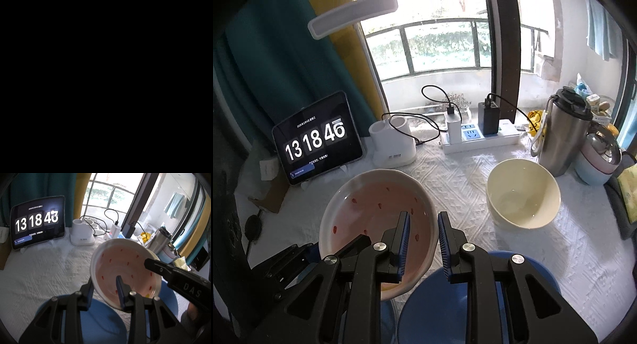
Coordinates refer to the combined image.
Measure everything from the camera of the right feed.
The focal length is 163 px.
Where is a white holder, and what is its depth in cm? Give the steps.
Location: (393, 143)
Edges: (374, 145), (415, 139)
Size in pixels = √((415 − 374)² + (145 − 139)²) = 41 px
True size ≈ 9.5 cm
Distance = focal length × true size / size in pixels = 163 × 9.5 / 41 = 37.8 cm
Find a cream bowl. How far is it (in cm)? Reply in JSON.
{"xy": [523, 196], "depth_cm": 24.4}
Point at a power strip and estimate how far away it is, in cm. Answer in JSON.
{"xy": [481, 135], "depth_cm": 34.2}
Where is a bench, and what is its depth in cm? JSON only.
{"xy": [478, 185], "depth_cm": 28.9}
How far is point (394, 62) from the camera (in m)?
1.516
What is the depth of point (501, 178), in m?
0.238
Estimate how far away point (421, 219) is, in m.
0.147
